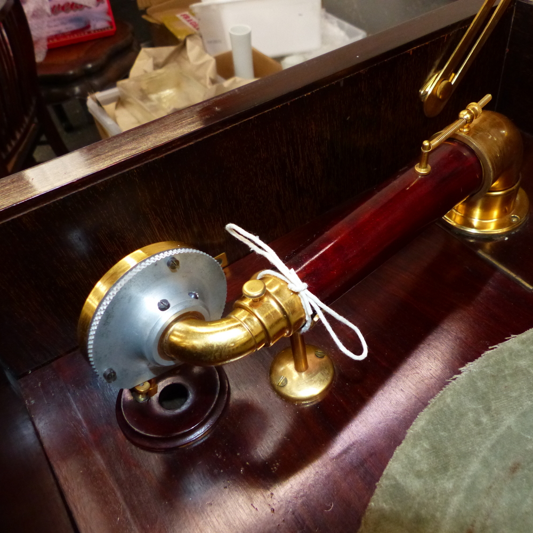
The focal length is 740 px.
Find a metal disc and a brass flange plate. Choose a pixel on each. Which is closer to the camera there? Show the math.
Metal disc: at (151, 312), depth: about 42.0 cm
Brass flange plate: at (491, 223), depth: about 58.5 cm
Compare the depths: 42.0 < 58.5
Closer: metal disc
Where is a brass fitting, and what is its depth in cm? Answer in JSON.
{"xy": [236, 328], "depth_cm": 41.3}
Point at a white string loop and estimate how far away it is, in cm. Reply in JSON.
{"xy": [298, 289], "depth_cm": 42.4}
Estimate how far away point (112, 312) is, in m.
0.411
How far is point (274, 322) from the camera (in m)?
0.420
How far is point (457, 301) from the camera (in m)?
0.539
